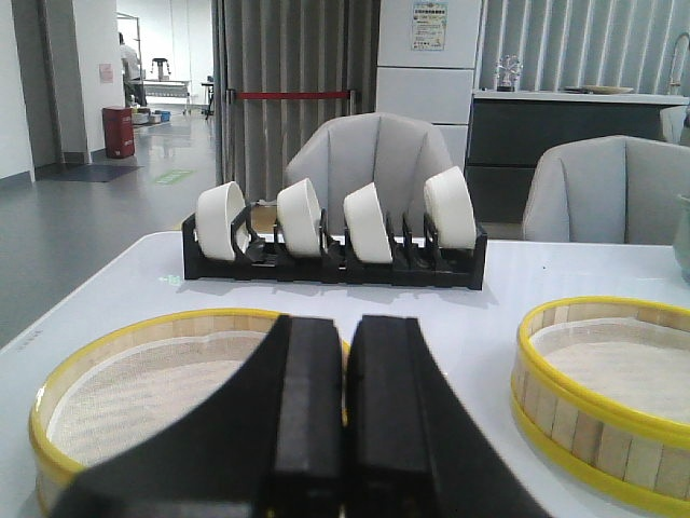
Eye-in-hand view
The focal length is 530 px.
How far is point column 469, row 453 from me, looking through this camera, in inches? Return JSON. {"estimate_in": 2.9}
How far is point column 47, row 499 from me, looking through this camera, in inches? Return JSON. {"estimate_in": 12.4}
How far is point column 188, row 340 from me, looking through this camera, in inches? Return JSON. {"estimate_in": 18.7}
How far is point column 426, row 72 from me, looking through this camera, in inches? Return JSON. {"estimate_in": 125.5}
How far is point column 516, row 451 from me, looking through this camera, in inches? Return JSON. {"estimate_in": 16.0}
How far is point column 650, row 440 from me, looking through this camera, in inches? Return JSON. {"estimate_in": 13.3}
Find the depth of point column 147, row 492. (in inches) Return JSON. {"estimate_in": 2.4}
